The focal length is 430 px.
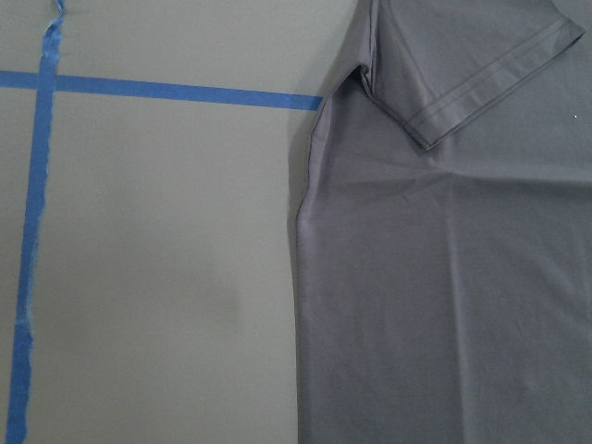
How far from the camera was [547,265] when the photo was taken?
0.296 metres

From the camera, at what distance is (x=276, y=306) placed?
10.09 inches

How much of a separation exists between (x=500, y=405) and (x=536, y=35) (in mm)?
268

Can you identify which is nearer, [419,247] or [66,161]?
[66,161]

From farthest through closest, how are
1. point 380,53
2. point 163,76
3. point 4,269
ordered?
point 380,53, point 163,76, point 4,269

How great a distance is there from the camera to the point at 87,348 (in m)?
0.233

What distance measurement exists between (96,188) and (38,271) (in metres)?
0.055

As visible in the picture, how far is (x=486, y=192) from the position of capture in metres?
0.294

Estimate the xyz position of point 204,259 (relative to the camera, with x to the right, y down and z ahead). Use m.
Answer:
(-0.054, 0.020, 0.252)

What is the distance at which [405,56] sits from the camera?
298 millimetres

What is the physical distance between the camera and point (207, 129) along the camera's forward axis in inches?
10.43

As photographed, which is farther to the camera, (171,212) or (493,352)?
(493,352)

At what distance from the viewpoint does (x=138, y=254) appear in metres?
0.245

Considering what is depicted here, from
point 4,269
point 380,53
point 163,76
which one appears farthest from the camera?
point 380,53

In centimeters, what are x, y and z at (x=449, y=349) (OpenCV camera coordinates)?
(9.7, 7.9, 27.3)

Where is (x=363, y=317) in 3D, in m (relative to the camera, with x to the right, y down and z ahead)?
(0.041, 0.058, 0.266)

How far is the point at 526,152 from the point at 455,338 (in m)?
0.143

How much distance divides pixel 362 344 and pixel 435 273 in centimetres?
6.7

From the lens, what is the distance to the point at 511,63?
0.315m

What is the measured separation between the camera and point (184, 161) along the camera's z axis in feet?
0.849

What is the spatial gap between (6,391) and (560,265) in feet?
1.140

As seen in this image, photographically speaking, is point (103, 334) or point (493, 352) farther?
point (493, 352)

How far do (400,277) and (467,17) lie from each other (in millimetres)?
200
